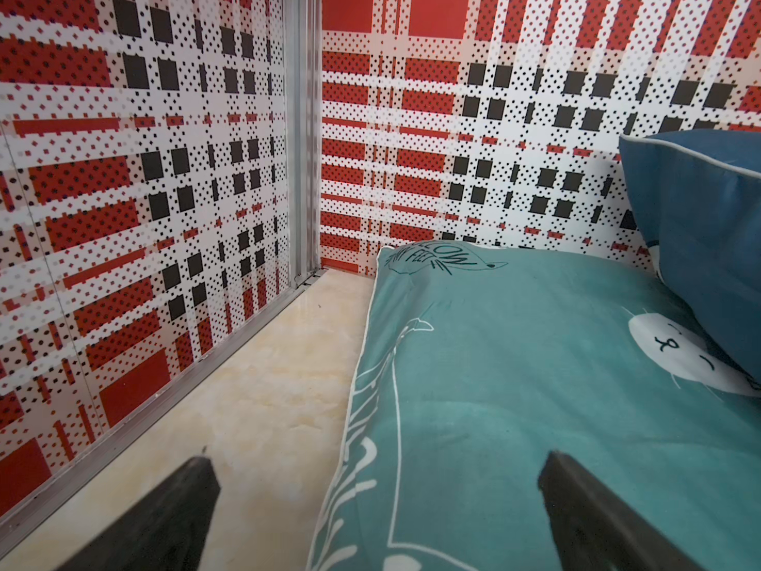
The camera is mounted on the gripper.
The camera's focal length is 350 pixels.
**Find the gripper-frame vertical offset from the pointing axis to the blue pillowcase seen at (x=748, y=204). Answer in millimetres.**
22 up

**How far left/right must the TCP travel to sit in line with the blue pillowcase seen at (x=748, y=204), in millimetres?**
262 to the right

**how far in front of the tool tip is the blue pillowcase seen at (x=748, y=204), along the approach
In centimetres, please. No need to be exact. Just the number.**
17

